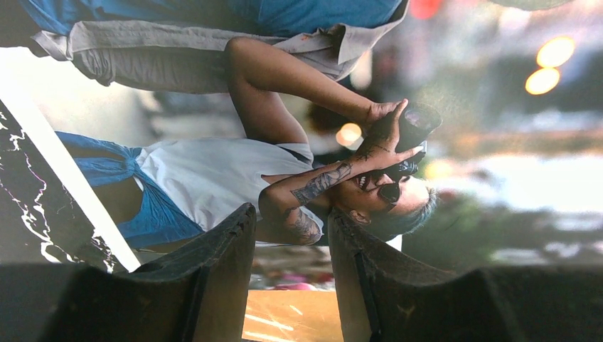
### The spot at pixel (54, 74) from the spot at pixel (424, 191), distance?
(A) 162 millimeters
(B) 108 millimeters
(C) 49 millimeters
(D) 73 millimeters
(A) 162 millimeters

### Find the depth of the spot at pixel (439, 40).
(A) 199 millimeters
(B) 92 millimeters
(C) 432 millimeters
(B) 92 millimeters

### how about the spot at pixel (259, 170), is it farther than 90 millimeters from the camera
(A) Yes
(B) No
(A) Yes

